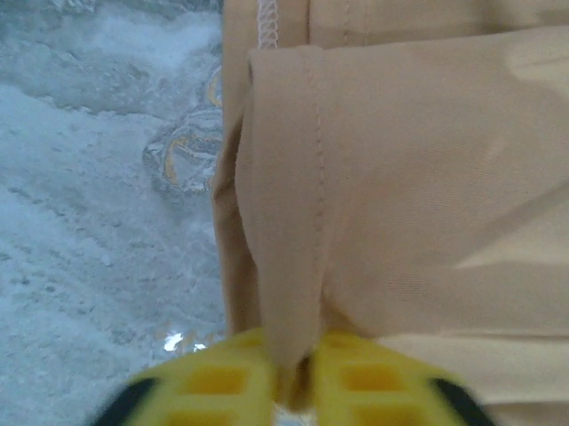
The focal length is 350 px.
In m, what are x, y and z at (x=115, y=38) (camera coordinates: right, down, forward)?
(-0.051, -0.052, 0.102)

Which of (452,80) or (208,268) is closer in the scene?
(452,80)

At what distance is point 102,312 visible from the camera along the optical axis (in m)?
0.11

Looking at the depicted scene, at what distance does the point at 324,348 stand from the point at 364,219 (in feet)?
0.10

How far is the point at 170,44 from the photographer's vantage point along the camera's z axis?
0.10 meters

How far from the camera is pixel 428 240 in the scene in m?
0.09

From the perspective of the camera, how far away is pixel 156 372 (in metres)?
0.07

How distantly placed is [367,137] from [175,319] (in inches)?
3.24

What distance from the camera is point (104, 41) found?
0.10m

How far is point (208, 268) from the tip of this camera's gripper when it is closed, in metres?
0.04

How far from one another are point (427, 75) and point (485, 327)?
6.9 centimetres

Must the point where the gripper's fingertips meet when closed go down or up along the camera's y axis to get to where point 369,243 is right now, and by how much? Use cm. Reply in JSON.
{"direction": "up", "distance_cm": 2.7}

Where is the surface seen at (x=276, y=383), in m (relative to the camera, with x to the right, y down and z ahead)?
(-0.002, 0.030, 0.062)

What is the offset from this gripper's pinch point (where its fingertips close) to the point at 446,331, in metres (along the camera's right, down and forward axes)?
(0.041, -0.003, 0.000)

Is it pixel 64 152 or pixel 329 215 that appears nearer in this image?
pixel 329 215

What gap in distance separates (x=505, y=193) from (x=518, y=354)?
1.75 inches

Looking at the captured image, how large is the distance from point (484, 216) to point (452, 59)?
43 mm

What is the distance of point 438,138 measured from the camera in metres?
0.09

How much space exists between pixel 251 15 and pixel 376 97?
4.6 centimetres

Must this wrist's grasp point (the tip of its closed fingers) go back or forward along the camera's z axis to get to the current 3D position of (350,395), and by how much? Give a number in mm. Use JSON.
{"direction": "back", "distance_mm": 34}

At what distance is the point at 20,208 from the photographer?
0.11 m

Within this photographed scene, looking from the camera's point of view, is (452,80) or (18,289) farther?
(18,289)

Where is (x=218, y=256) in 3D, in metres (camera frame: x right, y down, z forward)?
(-0.022, 0.014, 0.110)

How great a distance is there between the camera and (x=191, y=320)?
0.372ft

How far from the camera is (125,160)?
0.350ft
